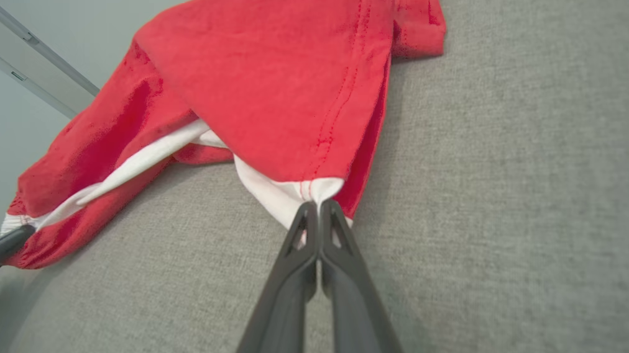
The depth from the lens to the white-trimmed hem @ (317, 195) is 0.113 meters.
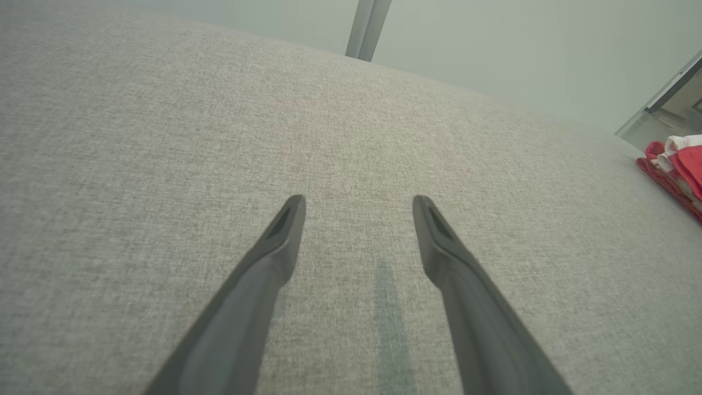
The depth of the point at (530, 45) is 0.663 meters.
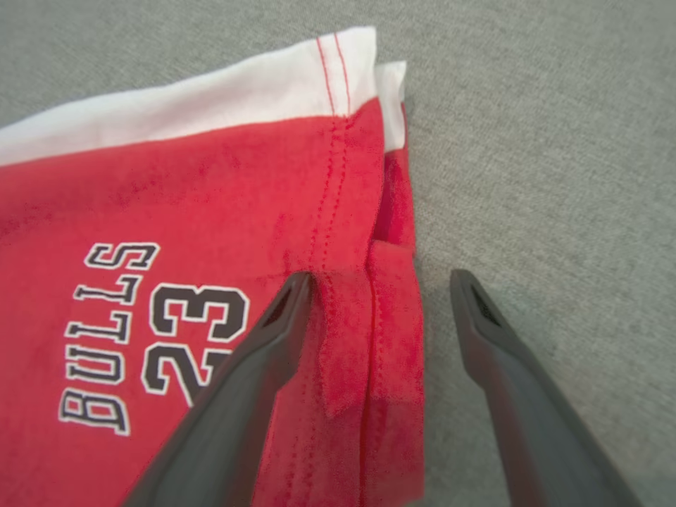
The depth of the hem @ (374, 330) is 0.101 meters.
